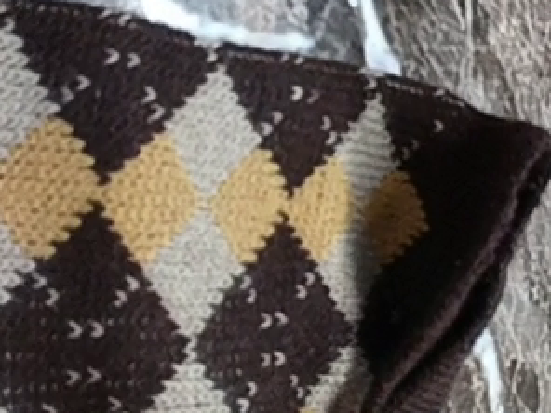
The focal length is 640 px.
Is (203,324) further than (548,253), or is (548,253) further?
(548,253)

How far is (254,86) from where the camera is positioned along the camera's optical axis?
0.282ft

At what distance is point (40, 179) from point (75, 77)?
0.012 meters

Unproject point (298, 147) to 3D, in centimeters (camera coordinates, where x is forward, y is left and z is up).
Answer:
(9.0, -0.3, 0.8)

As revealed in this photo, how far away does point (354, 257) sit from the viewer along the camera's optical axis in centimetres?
9.7

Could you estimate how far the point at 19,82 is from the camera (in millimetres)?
67

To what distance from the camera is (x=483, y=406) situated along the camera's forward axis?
0.125 metres

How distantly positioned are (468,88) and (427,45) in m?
0.014

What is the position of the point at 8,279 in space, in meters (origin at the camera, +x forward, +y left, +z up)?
(0.067, 0.030, -0.009)

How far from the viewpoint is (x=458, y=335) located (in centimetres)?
10.2

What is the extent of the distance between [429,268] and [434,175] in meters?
0.015

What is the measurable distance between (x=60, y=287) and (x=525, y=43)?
11.1 cm

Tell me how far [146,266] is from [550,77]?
10.7 cm

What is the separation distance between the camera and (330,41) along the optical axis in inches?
3.91

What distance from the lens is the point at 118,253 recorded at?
0.244 ft

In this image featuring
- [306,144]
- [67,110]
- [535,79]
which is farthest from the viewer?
[535,79]

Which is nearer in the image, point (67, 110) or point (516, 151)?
point (67, 110)

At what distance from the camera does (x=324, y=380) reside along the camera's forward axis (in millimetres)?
94

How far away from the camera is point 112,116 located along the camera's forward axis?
0.239ft

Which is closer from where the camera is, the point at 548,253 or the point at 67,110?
the point at 67,110

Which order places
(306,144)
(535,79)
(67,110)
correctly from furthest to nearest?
(535,79) → (306,144) → (67,110)

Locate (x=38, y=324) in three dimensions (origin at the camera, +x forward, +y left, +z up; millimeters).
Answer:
(69, 27, -14)
